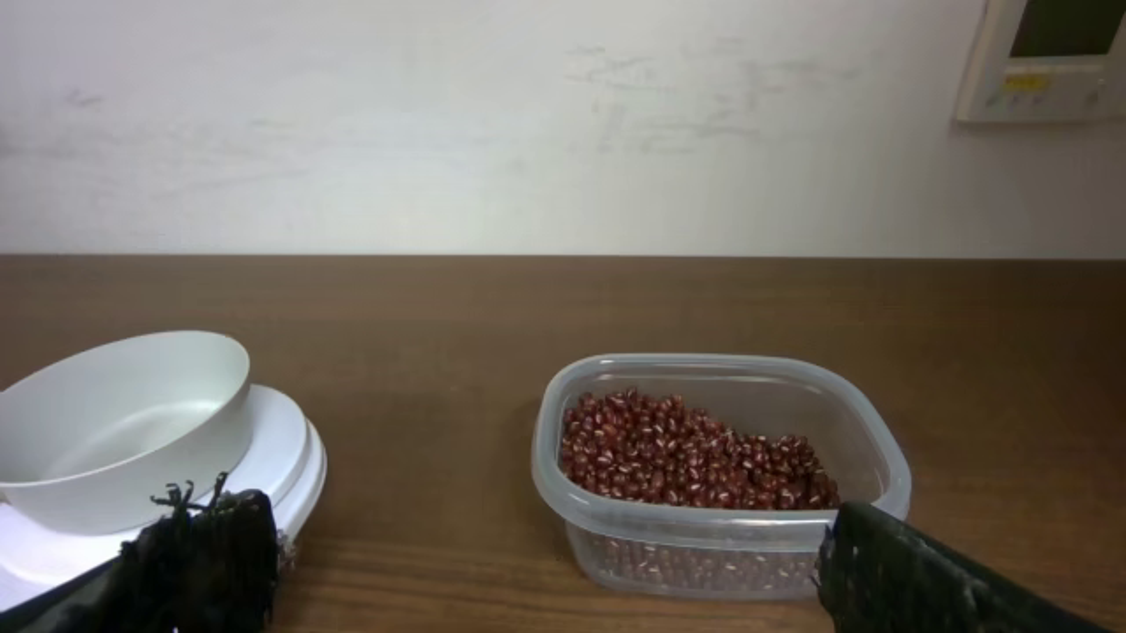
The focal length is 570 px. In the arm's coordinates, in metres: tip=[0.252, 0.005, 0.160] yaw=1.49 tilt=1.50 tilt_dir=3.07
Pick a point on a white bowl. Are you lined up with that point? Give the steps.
White bowl: at (124, 421)
Going straight down, the gripper lands: below the picture
Offset right in the picture ≈ -0.256 m
Offset up in the picture ≈ 0.185 m
Picture right, in the arm's axes = (cos(yaw), sin(yaw)) = (cos(1.49), sin(1.49)) = (0.081, 0.997)
Picture up, in the arm's axes = (-sin(yaw), cos(yaw)) = (-0.997, 0.081)
Move = offset right * picture right + offset up * picture up = -0.256 * (0.081, 0.997) + 0.185 * (-0.997, 0.081) = (-0.205, -0.240) m
Target = tip + move = (0.252, 0.005) + (-0.205, -0.240) = (0.047, -0.235) m
Length of the move = sqrt((-0.205)^2 + (-0.240)^2) = 0.316 m
Lined up (within 0.02 m)? 0.316 >= 0.02, so no
